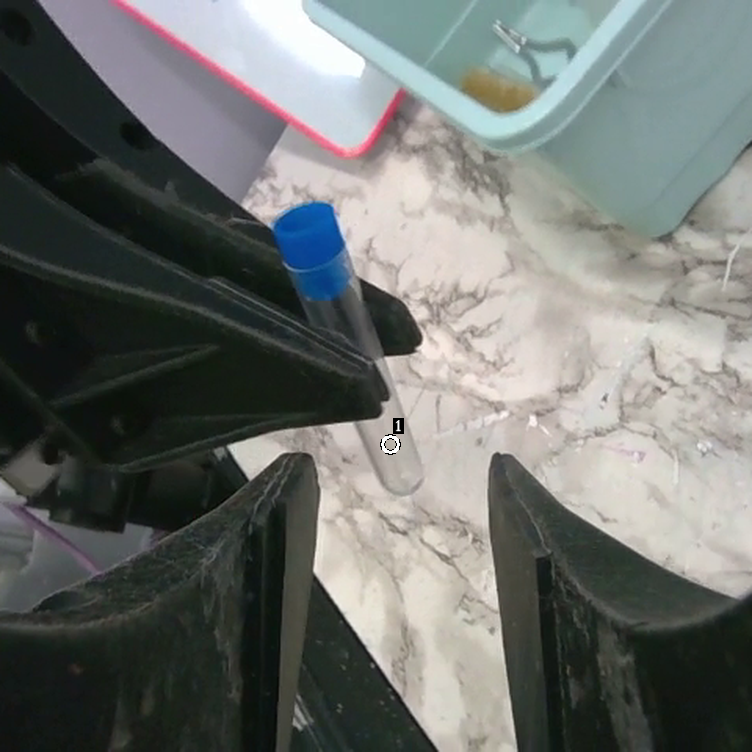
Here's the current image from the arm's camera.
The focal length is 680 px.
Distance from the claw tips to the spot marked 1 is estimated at 2 centimeters.
